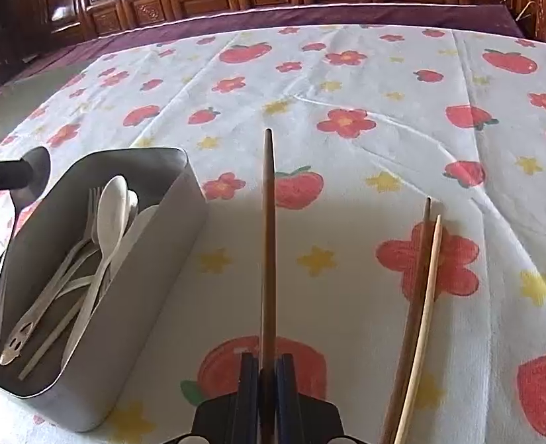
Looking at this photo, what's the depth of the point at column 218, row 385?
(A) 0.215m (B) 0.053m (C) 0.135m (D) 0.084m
A
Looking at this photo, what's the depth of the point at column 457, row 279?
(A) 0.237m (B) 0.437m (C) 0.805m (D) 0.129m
A
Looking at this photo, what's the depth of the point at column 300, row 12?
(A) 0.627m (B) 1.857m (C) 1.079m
C
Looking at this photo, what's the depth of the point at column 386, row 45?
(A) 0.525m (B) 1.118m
A
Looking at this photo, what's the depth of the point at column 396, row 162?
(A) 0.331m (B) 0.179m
A
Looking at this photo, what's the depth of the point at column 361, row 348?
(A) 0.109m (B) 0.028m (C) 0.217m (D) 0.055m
C
